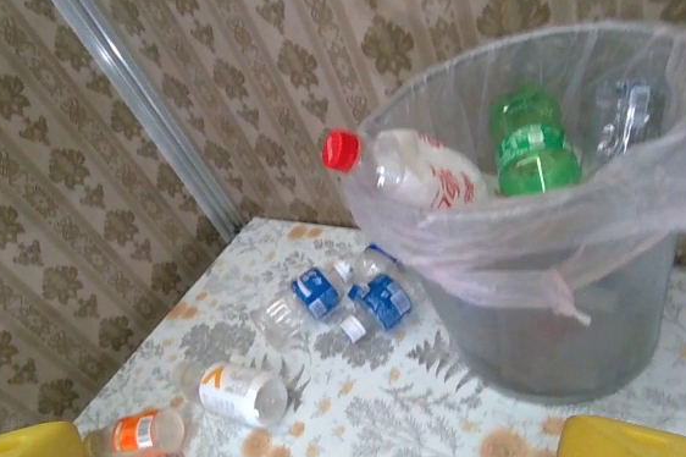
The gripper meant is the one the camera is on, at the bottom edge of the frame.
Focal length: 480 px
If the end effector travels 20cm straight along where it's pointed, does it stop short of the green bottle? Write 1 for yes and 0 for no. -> 1
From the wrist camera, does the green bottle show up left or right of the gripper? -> right
